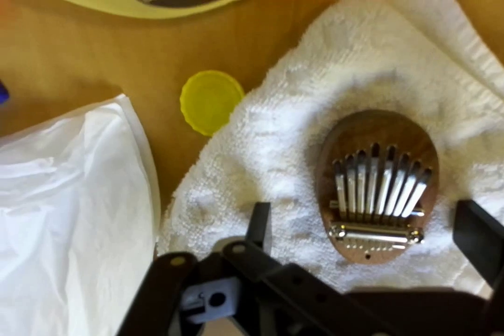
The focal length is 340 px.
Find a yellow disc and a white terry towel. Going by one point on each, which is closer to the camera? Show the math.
Yellow disc: pixel (212, 94), depth ≈ 16.6 cm
White terry towel: pixel (393, 55), depth ≈ 13.6 cm
Comparison: 13.6 < 16.6
Answer: white terry towel
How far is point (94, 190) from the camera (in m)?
0.176
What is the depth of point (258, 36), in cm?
16.0
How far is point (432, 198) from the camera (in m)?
0.145
